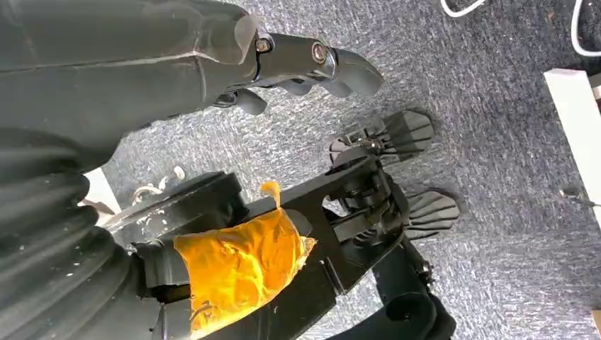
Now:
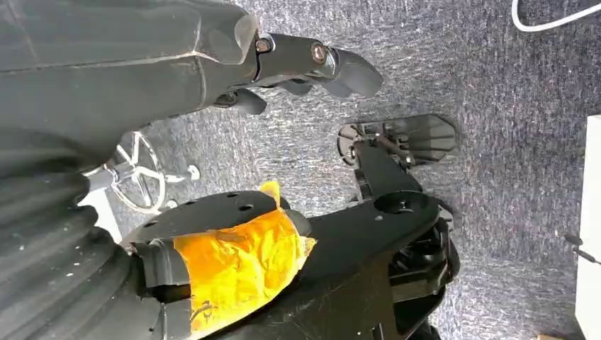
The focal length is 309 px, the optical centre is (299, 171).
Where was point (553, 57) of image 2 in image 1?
[491, 31]
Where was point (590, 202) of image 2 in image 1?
[577, 151]
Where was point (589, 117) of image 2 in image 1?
[545, 74]
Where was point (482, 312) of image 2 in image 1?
[522, 298]
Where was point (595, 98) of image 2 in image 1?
[543, 55]
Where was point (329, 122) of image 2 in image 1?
[320, 143]
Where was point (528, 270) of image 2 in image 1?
[550, 239]
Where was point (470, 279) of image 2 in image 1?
[496, 263]
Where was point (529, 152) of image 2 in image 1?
[504, 120]
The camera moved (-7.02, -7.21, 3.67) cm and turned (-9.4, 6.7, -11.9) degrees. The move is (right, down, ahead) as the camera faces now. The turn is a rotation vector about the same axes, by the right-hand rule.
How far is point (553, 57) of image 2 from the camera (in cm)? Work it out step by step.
Same point in image 1: (491, 31)
Lens distortion: small
Corrected for the turn = (491, 31) rotated by (9.4, -6.7, 11.9) degrees = (486, 19)
Shift in x = 486 - 553 = -67 px
Pixels from centre = 486 - 299 = 187 px
Depth = (focal length × move right - pixels from centre × move ahead) / shift = (309 × (-7.02) - 187 × 3.67) / (-67) = (-2169.18 - 686.29) / (-67) = -2855.47 / (-67) = 42.6 cm
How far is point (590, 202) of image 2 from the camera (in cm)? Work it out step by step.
Same point in image 1: (577, 151)
Lens distortion: small
Corrected for the turn = (577, 151) rotated by (9.4, -6.7, 11.9) degrees = (523, 154)
Shift in x = 523 - 590 = -67 px
Pixels from centre = 523 - 299 = 224 px
Depth = (focal length × move right - pixels from centre × move ahead) / shift = (309 × (-7.02) - 224 × 3.67) / (-67) = (-2169.18 - 822.08) / (-67) = -2991.26 / (-67) = 44.6 cm
